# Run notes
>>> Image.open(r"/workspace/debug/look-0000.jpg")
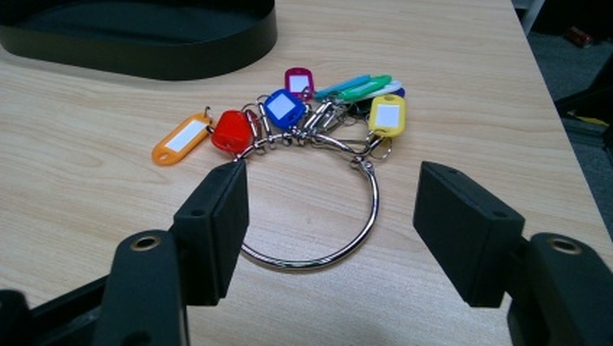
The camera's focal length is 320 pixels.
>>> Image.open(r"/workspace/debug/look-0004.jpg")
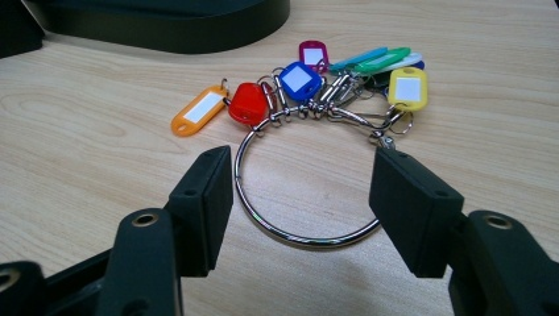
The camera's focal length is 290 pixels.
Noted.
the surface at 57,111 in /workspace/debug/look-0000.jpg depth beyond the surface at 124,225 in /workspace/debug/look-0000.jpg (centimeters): 7
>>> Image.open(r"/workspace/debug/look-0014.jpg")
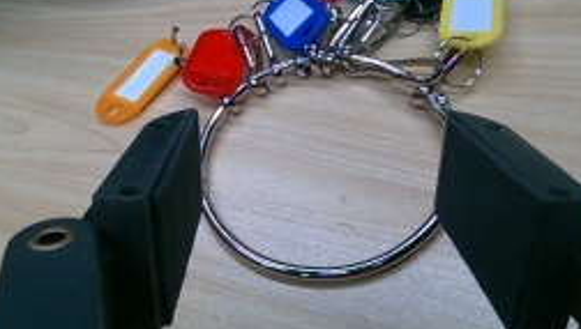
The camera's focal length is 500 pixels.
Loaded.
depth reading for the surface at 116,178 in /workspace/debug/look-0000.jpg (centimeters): 18
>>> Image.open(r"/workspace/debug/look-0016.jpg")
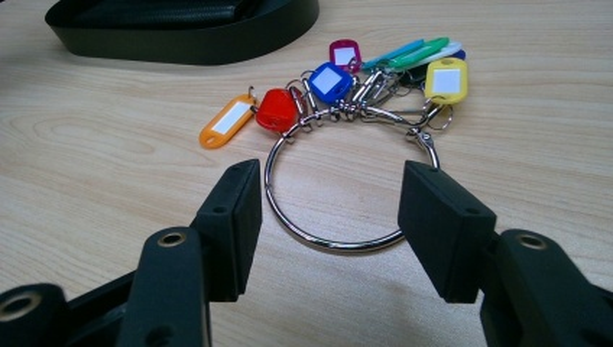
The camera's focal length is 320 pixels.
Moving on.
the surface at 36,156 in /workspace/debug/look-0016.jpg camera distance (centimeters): 21
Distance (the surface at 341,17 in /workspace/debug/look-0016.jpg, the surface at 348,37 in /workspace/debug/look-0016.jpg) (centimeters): 4
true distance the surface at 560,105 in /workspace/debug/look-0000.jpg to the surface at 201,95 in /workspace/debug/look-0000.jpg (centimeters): 133
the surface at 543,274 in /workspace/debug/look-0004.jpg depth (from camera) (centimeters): 5
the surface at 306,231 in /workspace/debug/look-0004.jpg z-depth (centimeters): 13
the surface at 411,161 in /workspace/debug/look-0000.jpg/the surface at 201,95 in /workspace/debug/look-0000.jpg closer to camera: surface at 411,161 in /workspace/debug/look-0000.jpg
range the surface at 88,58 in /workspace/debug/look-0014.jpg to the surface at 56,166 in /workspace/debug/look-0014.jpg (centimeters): 6
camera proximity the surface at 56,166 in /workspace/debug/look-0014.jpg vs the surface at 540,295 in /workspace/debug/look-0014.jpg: surface at 540,295 in /workspace/debug/look-0014.jpg
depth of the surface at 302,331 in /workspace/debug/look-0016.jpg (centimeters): 12
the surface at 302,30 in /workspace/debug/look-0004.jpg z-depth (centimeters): 26
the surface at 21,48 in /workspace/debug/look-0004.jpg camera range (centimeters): 26
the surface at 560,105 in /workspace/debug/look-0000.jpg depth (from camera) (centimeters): 111
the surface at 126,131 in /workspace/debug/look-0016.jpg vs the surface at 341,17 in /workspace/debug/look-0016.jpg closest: surface at 126,131 in /workspace/debug/look-0016.jpg
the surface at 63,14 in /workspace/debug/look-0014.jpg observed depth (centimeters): 25
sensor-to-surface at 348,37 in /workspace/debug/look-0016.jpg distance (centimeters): 25
